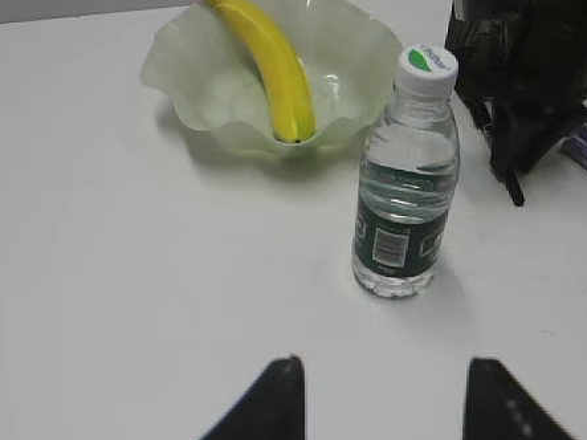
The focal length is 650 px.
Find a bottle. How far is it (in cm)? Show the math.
Location: (410, 162)
Opposite edges: (362, 159), (457, 183)
Apparent size = √((457 − 362)² + (183 − 159)²) = 98 px
Real size ≈ 5.7 cm
Depth = focal length × real size / apparent size = 650 × 5.7 / 98 = 37.8 cm
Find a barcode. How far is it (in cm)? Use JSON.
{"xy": [391, 247], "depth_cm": 39.9}
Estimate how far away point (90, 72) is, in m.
0.584
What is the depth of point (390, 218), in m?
0.382
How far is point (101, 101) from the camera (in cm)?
55.7
